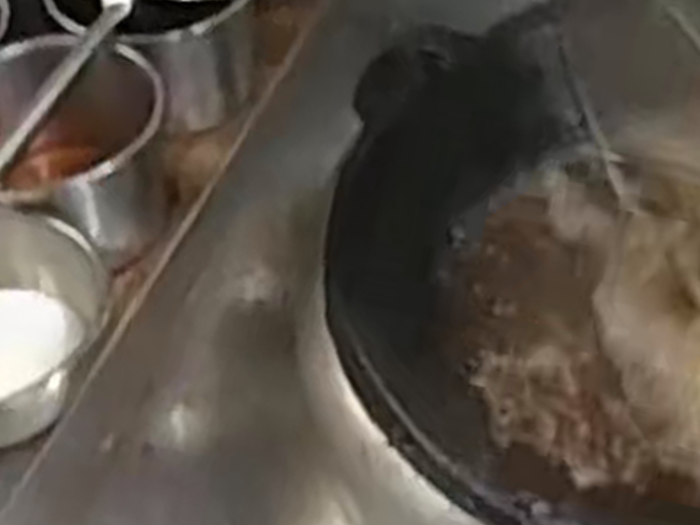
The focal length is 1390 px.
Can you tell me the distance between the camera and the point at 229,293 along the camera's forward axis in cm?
102.7

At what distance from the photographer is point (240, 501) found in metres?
0.926

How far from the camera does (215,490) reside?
3.073ft

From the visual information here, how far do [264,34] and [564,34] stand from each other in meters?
0.361

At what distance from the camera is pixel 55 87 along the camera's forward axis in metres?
0.948

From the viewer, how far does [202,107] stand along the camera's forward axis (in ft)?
3.588

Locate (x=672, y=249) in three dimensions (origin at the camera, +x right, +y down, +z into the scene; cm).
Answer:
(20.1, -0.8, 86.5)

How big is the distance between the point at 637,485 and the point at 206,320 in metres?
0.385

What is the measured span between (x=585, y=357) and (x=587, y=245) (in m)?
0.097

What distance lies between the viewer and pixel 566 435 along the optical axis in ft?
2.503

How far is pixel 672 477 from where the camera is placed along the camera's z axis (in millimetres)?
749

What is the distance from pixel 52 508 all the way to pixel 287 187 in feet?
1.183

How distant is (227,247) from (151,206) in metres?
0.108

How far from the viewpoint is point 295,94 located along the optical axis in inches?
48.26

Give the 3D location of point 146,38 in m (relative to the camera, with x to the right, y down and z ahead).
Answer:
(-0.150, -0.165, 1.029)

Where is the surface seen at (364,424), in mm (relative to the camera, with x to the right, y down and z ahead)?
(8, 97, 827)

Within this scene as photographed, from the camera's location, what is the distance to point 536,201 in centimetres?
90.3
